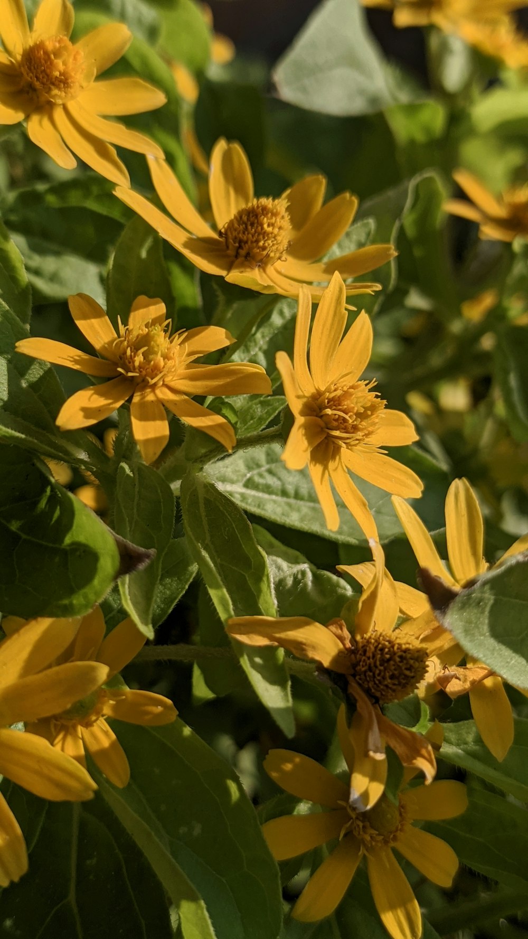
Q: How wide is the drooping petal located at (291, 638) where the fingers would close on it? Answer in mm.
A: About 4 mm, judging by the image.
Q: How long is it, the drooping petal located at (291, 638)? Answer in mm.
A: 12 mm end to end.
Q: I want to know how far the drooping petal located at (291, 638) is from the camera. Answer in mm.
A: The camera is 132 mm from the drooping petal located at (291, 638).
